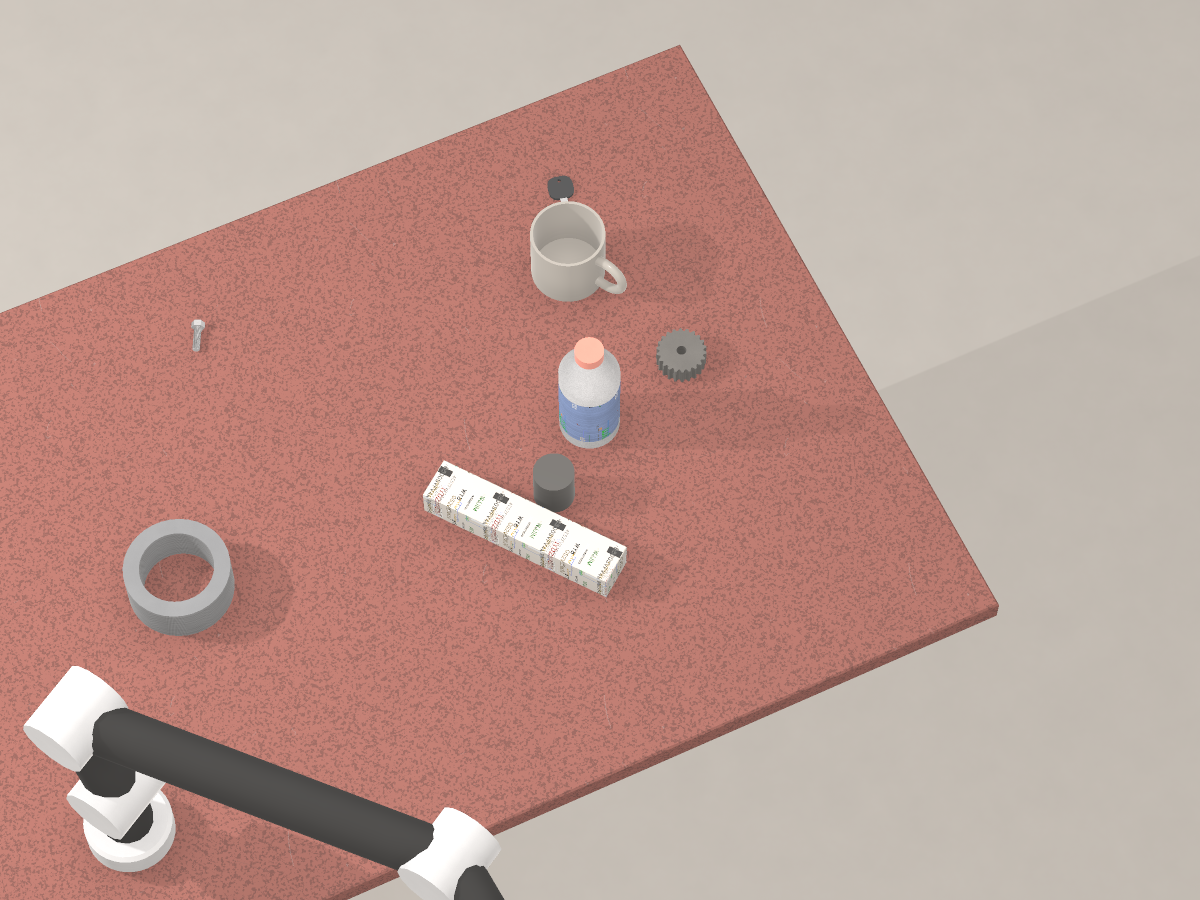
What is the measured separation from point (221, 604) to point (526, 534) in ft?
1.037

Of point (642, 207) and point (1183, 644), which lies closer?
point (642, 207)

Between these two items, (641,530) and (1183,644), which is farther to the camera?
(1183,644)

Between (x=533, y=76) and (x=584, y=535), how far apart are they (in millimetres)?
1234

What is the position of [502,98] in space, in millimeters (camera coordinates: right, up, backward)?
(-129, 463, -4648)

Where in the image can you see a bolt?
[197, 333]

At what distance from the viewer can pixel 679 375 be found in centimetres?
369.4

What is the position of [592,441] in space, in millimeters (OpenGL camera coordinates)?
(-8, 9, -3651)

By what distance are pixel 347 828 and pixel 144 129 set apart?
1637 mm

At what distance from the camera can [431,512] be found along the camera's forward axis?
3.628 meters

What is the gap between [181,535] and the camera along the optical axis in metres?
3.571

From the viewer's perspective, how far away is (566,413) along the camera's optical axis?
3.617 m

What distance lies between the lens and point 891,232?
455.6 centimetres

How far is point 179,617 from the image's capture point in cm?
352.9

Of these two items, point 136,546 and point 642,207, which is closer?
point 136,546

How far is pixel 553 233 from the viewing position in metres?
3.759

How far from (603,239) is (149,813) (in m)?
0.773

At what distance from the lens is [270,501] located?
3.637 metres
